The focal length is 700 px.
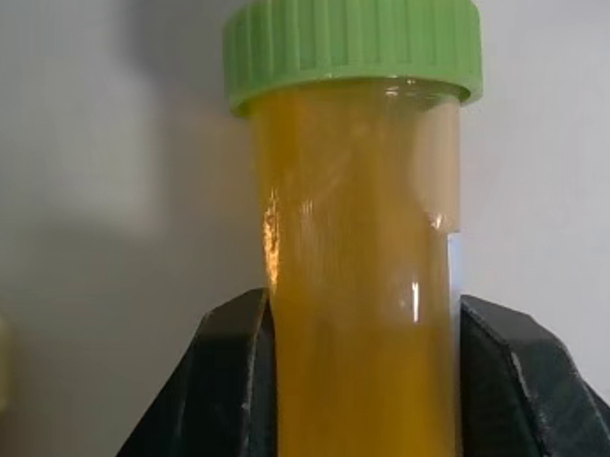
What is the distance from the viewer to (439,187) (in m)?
0.089

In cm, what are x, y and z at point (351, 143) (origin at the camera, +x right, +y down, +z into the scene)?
(0.6, -1.0, 8.5)

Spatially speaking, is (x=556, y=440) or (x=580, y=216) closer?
(x=556, y=440)

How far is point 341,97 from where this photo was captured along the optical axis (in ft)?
0.278

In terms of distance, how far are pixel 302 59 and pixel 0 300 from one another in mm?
61

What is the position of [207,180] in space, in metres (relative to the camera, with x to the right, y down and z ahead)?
(-0.016, -0.007, 0.111)

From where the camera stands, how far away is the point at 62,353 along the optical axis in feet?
0.353

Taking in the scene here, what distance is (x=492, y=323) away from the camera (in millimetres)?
84

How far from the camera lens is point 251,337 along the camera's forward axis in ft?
0.262

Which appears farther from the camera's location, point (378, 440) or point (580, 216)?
point (580, 216)

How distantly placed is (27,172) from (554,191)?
83 millimetres

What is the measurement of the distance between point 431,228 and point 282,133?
0.072 ft

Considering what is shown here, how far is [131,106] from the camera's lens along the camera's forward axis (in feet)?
0.358

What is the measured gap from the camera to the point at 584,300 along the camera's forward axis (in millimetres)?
112

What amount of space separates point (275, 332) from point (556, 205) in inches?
2.07

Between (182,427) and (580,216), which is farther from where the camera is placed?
(580,216)

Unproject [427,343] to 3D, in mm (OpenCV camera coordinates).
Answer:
(15, 14, 85)

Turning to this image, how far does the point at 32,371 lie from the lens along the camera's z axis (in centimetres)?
10.7

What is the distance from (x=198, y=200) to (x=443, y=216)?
0.041 metres

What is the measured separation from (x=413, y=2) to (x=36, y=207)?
0.210 feet

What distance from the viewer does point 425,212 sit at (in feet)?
0.285
